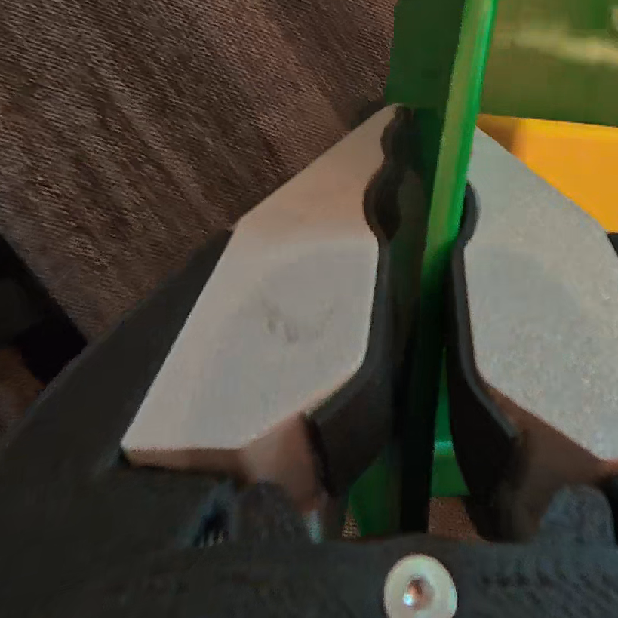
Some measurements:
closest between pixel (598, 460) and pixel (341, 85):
pixel (598, 460)
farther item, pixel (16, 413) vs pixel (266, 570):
pixel (16, 413)
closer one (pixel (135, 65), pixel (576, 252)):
pixel (576, 252)
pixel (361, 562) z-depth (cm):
5.8
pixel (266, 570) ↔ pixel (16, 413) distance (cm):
102.1
